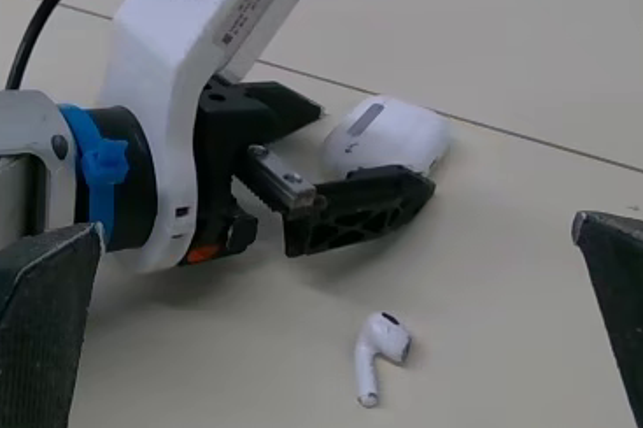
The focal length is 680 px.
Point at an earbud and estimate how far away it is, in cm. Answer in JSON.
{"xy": [382, 346], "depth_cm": 22.5}
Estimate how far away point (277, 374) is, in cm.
22.6
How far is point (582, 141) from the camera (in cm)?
29.5
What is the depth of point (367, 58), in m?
0.354
